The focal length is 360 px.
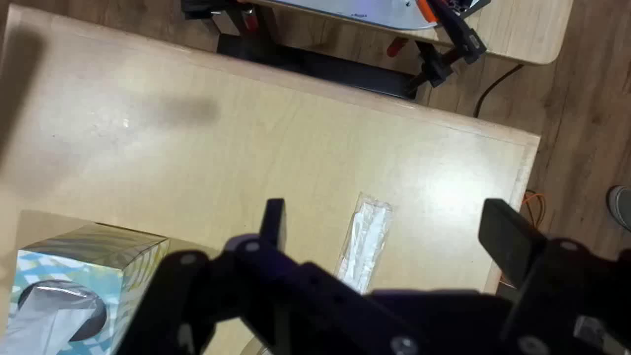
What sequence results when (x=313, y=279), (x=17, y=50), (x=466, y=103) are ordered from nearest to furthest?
(x=313, y=279) → (x=17, y=50) → (x=466, y=103)

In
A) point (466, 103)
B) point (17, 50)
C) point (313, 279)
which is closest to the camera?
point (313, 279)

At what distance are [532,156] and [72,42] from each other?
0.657 metres

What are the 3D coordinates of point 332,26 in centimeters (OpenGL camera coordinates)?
(4.9, 52.4, -125.1)

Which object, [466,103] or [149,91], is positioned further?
[466,103]

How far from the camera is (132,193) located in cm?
50.7

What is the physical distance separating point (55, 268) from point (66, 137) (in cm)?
20.4

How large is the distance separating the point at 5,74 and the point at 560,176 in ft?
4.972

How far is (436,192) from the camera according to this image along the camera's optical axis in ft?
1.694

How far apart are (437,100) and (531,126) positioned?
0.346 meters

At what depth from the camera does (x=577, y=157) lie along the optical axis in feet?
4.198

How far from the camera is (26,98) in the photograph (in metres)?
0.495

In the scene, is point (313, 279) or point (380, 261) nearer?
point (313, 279)

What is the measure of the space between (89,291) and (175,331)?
38.1 centimetres

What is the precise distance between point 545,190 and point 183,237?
1.266 metres

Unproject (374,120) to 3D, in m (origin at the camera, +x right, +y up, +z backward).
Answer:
(0.079, 0.082, -0.505)

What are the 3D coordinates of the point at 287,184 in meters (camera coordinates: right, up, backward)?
(-0.043, -0.008, -0.511)

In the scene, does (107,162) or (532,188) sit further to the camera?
(532,188)

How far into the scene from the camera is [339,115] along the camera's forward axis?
0.504 m

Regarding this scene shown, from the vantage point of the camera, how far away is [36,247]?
1.286 feet

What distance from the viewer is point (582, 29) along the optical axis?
123.6 centimetres

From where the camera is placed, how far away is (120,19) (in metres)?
1.201

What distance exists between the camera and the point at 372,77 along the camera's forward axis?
1.037m
